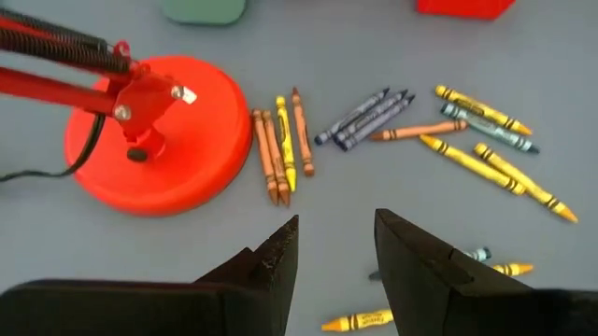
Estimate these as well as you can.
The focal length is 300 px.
What's the spatial distance between the spot at x=206, y=141 and the spot at x=564, y=147 in centimeters? -> From the spot at x=206, y=141 to the spot at x=564, y=147 it is 31.3 cm.
I want to know how far the spot at x=402, y=297 is from the camera. In centimeters, please. -> The spot at x=402, y=297 has a depth from the camera of 8.1 cm.
How far away from the viewer does the spot at x=564, y=147 sit in centimeters? -> The range from the camera to the spot at x=564, y=147 is 26.9 cm.
What's the z-distance of the spot at x=206, y=141 from the camera in centimeters? -> From the look of it, the spot at x=206, y=141 is 23.6 cm from the camera.
What's the 3D distance the spot at x=68, y=236 to the spot at x=200, y=245 in centimeters? -> Straight-line distance, the spot at x=68, y=236 to the spot at x=200, y=245: 10.1 cm.
So how far is the spot at x=177, y=119 from the spot at x=87, y=199 in centimeters? -> The direct distance between the spot at x=177, y=119 and the spot at x=87, y=199 works out to 9.7 cm.
At what distance from the camera does the spot at x=200, y=245 appear in centimeters? -> Measured from the camera, the spot at x=200, y=245 is 22.6 cm away.
